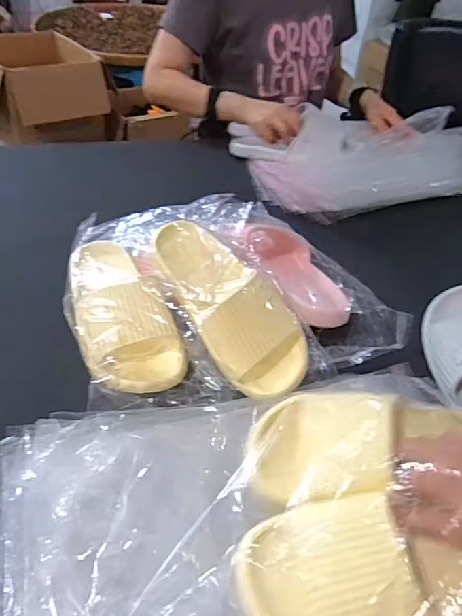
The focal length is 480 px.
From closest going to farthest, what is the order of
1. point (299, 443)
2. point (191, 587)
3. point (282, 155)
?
point (191, 587), point (299, 443), point (282, 155)

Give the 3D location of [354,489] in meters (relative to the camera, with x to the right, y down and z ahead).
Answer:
(0.091, 0.134, 0.355)

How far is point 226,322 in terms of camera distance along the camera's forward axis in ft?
1.632

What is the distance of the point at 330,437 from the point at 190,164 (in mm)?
987

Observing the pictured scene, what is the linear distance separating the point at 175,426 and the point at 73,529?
0.121 m

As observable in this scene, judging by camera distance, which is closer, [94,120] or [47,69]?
[47,69]

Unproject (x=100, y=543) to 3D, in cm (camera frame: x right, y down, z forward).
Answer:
(-10.1, 18.3, 37.4)

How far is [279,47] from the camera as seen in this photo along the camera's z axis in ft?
3.580

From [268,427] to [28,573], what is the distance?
216 millimetres

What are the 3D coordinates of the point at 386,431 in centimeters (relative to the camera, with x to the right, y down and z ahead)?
(12.6, 10.0, 39.0)

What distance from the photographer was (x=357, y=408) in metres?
0.410

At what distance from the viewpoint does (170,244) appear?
58.9cm

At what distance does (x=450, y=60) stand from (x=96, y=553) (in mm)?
1982

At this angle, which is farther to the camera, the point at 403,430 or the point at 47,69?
the point at 47,69

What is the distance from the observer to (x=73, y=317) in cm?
55.8

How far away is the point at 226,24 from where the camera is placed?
1.056 metres

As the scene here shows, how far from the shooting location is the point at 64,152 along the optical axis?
1100 mm

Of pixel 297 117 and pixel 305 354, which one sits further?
pixel 297 117

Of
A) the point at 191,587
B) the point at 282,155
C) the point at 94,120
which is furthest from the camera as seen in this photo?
the point at 94,120

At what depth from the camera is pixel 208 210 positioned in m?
0.626

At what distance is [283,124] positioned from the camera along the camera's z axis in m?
0.957

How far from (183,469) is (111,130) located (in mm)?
2206

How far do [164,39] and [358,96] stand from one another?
0.493m
